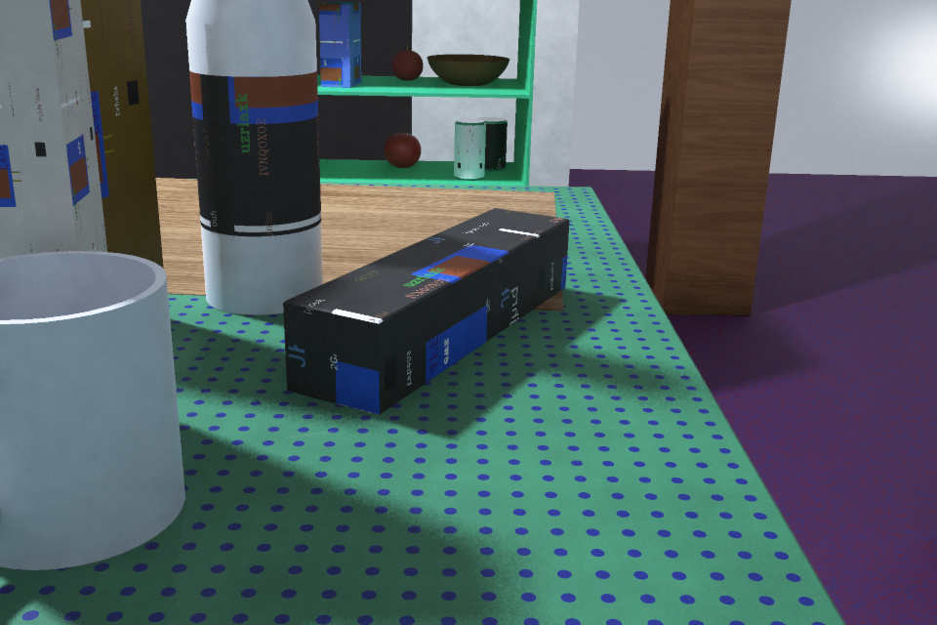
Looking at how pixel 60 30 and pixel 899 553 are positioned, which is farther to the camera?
pixel 899 553

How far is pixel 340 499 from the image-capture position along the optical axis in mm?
319

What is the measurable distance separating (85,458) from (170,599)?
0.150ft

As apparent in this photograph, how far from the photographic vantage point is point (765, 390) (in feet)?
8.216

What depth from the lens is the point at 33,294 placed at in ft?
1.031

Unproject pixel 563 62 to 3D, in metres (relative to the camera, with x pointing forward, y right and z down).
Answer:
(2.642, 0.258, -0.677)

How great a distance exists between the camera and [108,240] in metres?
0.427

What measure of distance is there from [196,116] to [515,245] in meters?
0.163

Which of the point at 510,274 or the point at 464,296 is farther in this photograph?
the point at 510,274

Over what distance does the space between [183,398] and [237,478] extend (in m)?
0.071

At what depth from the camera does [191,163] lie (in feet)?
13.887

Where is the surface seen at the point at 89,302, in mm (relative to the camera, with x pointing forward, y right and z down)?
(320, -125, -3)

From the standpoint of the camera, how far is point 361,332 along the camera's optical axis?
1.211ft

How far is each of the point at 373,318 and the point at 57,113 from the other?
12.9 cm

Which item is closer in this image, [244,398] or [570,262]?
[244,398]

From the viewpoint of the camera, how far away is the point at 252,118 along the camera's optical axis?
44.8 centimetres

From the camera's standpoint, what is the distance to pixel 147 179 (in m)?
0.446
